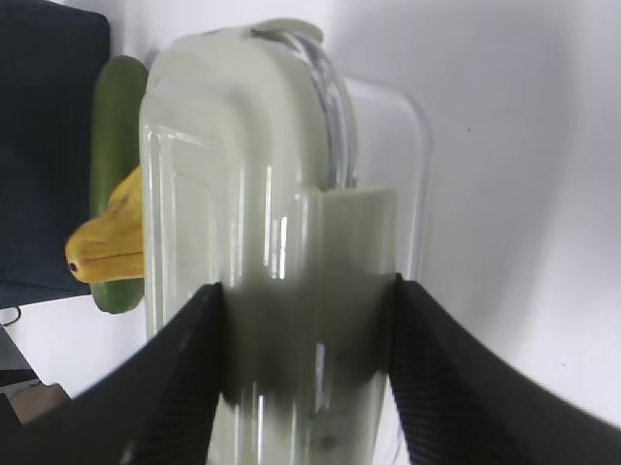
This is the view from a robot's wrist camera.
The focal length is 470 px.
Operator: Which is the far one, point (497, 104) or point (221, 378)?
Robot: point (497, 104)
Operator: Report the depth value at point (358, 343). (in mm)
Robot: 99mm
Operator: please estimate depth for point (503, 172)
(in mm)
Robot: 162mm
